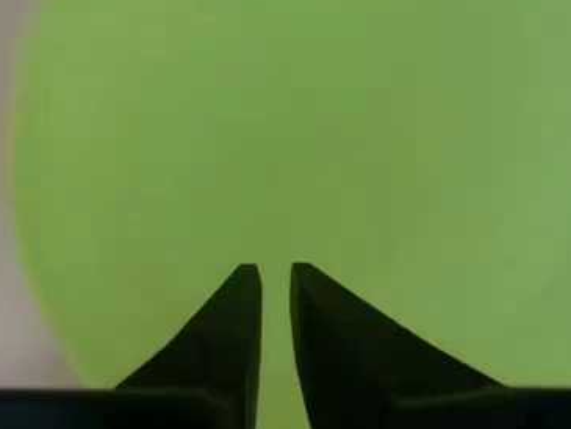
I need to know if the spot at pixel (407, 44) is closer than 30 centimeters to the camera.
=> yes
The spot at pixel (418, 110) — depth?
=> 19.2 centimeters, roughly.
Find the distance between the spot at pixel (150, 140) and the camera.
=> I'd say 17.5 centimeters.
What's the camera depth reading for the spot at pixel (360, 115)?
=> Somewhere near 18.8 centimeters.
Estimate how far from the lens the spot at pixel (477, 171) is.
=> Close to 20.2 centimeters.
What is the depth value of the spot at pixel (298, 187)?
=> Roughly 19.0 centimeters.
i need the depth for the spot at pixel (551, 165)
=> About 20.7 centimeters from the camera.
Quick check: how far is the spot at pixel (360, 115) from the spot at pixel (298, 187)?
=> ~3.5 centimeters
